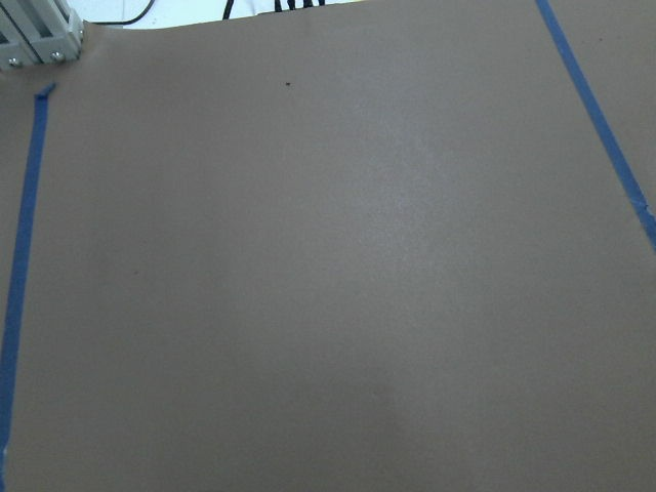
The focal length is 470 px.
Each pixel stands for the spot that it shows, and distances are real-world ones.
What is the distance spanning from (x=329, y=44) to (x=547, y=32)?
173 mm

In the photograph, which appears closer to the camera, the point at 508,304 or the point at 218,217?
the point at 508,304

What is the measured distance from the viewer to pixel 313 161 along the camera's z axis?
0.328 m

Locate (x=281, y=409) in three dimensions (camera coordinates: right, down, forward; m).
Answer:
(-0.026, 0.090, 0.258)

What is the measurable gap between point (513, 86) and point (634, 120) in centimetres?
8.7

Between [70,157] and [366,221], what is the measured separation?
8.44 inches

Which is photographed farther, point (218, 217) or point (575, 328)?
point (218, 217)

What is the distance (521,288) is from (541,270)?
0.019 metres

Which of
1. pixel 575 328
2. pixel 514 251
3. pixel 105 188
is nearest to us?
pixel 575 328

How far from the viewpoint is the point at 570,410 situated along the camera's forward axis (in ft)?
0.833

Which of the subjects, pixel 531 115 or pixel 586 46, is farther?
pixel 586 46

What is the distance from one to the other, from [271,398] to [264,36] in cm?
28.0

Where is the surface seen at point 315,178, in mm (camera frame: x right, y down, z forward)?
(-10, -45, 322)

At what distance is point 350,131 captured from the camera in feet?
1.109

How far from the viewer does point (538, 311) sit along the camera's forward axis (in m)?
0.278

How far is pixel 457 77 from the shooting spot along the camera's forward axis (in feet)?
1.171

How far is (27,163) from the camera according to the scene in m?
0.334

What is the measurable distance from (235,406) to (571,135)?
285 mm

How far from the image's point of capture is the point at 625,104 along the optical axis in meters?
0.342

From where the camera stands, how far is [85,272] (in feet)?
0.973

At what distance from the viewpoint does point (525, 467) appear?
0.243m

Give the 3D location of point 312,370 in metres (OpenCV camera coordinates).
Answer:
(-0.010, 0.071, 0.267)

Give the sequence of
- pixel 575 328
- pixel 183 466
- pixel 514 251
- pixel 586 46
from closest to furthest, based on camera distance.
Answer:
pixel 183 466
pixel 575 328
pixel 514 251
pixel 586 46
